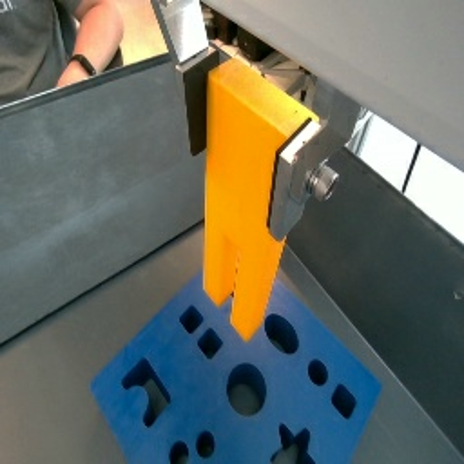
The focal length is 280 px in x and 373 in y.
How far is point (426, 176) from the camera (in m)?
0.37
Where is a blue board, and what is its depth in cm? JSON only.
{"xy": [187, 388], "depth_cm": 30.2}
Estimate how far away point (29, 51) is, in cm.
71.7
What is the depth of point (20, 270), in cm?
37.0
